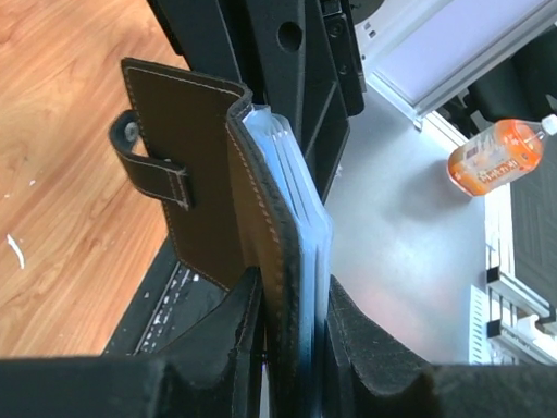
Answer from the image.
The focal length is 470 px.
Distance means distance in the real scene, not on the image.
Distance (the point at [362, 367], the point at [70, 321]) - 16.2 inches
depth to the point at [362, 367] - 2.8 inches
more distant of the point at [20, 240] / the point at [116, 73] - the point at [116, 73]
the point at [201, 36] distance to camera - 5.9 inches
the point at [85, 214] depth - 18.7 inches
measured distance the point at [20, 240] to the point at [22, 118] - 5.2 inches
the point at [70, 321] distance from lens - 16.7 inches
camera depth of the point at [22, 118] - 19.0 inches
